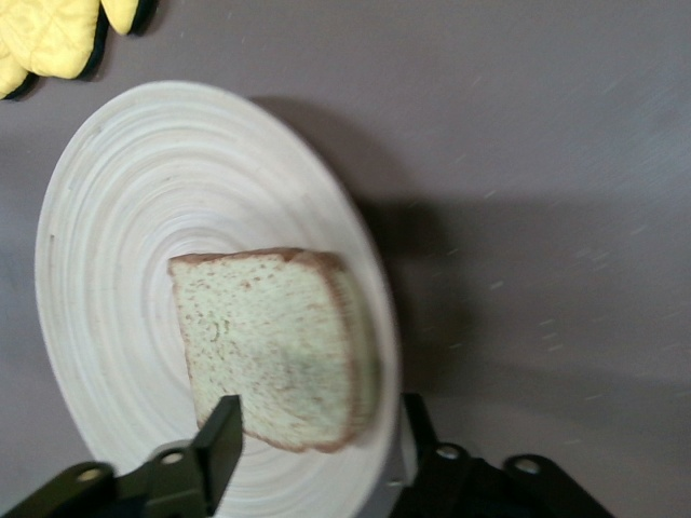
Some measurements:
Question: Need depth of the spot at (85, 343) from the camera.
Answer: 33.4 cm

Question: From the spot at (365, 128), how far is the spot at (63, 329)?
Answer: 29.1 cm

Question: Let me check the distance from the spot at (238, 70) to the spot at (140, 448).
Answer: 28.7 cm

Question: Give me the range from the camera to the spot at (365, 128).
Answer: 22.7 cm

Question: Which is the more faraway one, the spot at (238, 70) or the spot at (63, 329)?
Answer: the spot at (63, 329)

Question: Which is closer to where the photo was taken from, the spot at (140, 448) or the spot at (613, 268)?
Answer: the spot at (613, 268)

